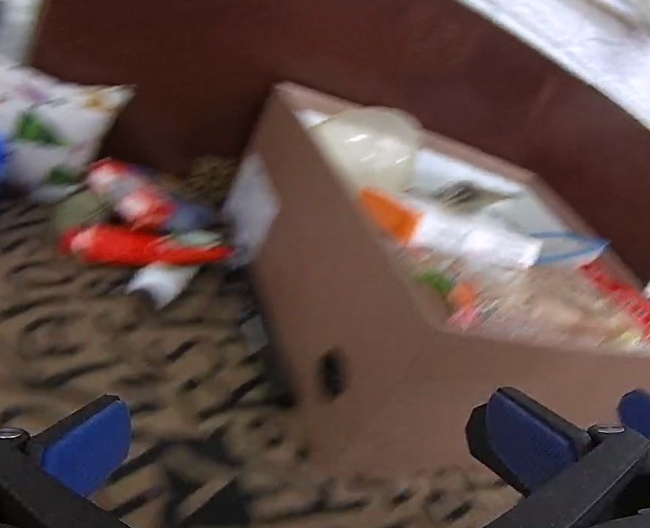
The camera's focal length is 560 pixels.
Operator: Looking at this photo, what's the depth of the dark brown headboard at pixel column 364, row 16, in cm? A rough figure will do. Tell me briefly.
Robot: Depth: 41 cm.
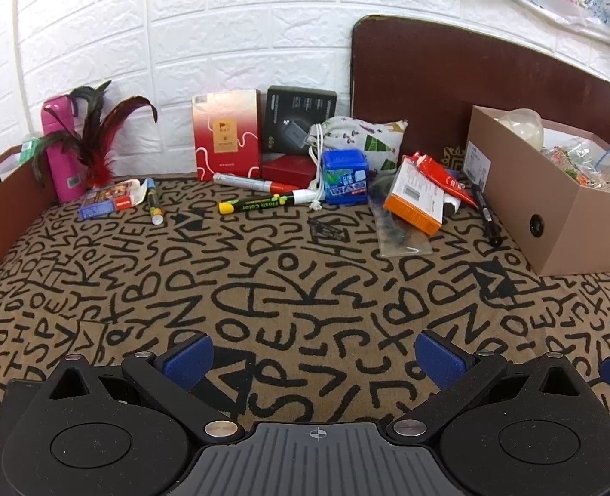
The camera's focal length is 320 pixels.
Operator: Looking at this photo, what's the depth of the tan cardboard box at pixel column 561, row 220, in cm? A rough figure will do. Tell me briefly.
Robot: Depth: 24 cm.
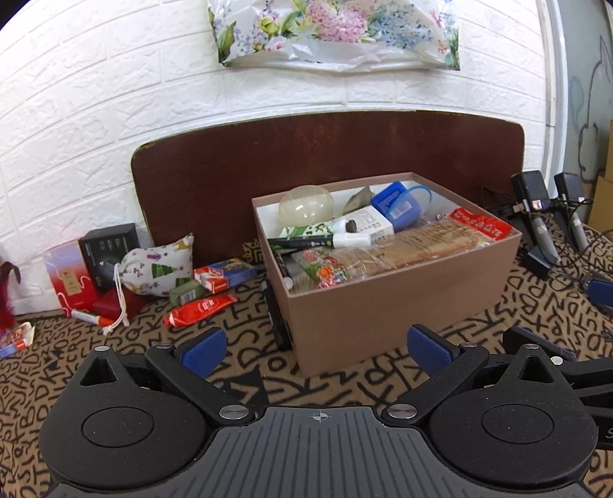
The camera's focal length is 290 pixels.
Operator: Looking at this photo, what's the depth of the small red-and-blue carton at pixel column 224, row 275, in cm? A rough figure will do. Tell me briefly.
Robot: Depth: 42 cm.
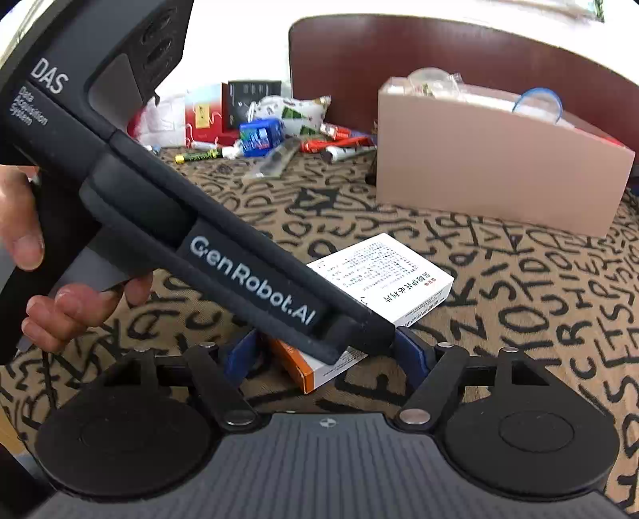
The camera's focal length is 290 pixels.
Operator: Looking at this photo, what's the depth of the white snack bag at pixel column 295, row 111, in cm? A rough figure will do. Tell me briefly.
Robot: Depth: 46 cm.
